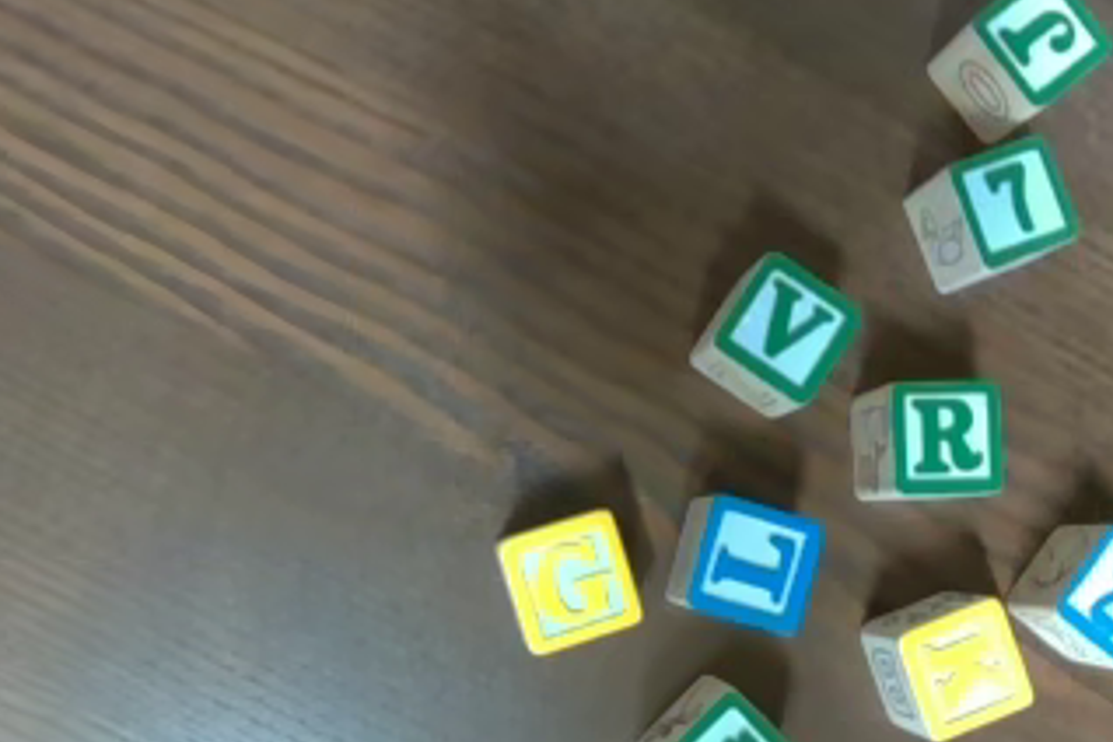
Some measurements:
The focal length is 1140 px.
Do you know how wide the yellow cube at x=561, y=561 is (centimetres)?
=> 3.1
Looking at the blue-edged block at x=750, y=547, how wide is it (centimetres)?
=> 3.5
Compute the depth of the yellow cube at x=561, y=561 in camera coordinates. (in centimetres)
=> 28.5
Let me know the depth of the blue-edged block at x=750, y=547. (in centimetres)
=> 28.9
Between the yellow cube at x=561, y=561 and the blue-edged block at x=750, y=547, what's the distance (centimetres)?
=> 4.8
